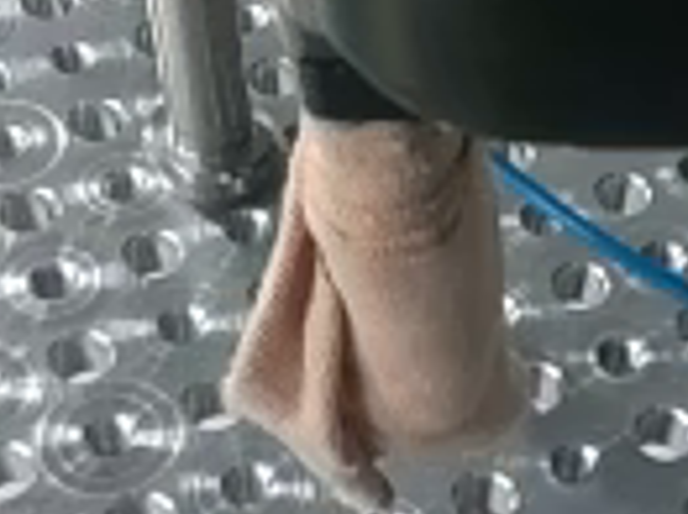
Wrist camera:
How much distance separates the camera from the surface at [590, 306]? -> Approx. 23.8 centimetres.
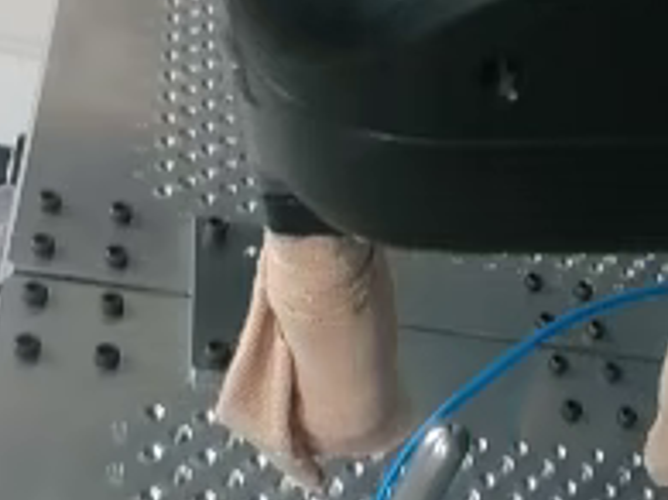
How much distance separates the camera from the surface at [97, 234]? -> Approx. 49.3 centimetres.
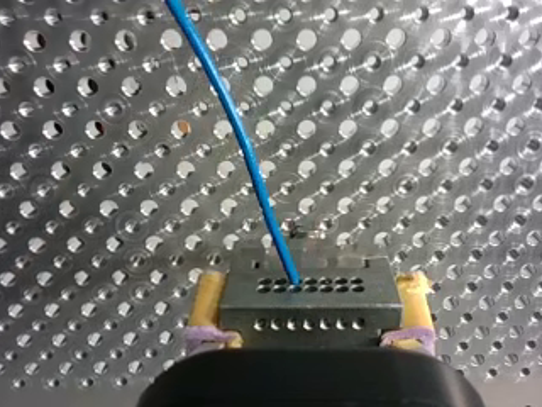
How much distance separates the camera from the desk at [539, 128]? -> Approx. 25.6 centimetres.
